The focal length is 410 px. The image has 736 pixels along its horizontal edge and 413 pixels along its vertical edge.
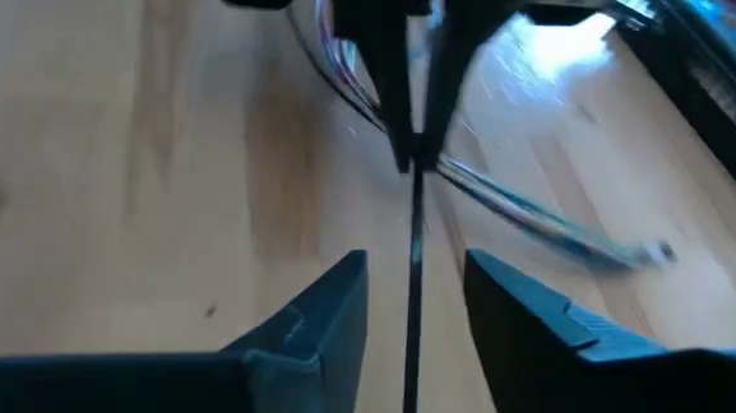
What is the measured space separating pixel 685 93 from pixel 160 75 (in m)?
0.454

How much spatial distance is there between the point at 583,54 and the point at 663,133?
0.099 m

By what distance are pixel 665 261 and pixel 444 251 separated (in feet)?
0.543

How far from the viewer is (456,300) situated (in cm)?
18.2

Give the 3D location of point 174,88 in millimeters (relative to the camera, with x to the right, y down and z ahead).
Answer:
(-86, -52, 183)

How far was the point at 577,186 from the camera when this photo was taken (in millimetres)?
259

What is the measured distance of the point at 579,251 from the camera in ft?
0.753

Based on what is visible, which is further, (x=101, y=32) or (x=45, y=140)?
(x=101, y=32)

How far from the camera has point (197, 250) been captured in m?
0.151

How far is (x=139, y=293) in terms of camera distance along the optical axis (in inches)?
5.40

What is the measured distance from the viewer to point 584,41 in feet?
1.260

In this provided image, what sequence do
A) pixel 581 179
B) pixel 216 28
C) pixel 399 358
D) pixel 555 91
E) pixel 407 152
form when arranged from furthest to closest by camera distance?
pixel 555 91 → pixel 581 179 → pixel 216 28 → pixel 407 152 → pixel 399 358

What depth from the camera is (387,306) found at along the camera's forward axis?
0.168 metres

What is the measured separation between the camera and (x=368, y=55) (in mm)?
171

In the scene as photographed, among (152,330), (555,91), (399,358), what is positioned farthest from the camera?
(555,91)

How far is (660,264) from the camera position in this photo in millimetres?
252

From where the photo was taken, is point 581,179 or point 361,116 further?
point 581,179

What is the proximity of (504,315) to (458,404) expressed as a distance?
0.098m

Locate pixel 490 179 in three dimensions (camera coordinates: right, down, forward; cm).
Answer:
(6.9, -1.6, 23.1)

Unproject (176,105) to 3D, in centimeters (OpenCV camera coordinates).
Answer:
(-8.3, -4.4, 17.9)

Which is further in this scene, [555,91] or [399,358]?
[555,91]

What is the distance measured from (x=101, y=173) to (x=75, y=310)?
50 mm

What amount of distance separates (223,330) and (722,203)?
390mm
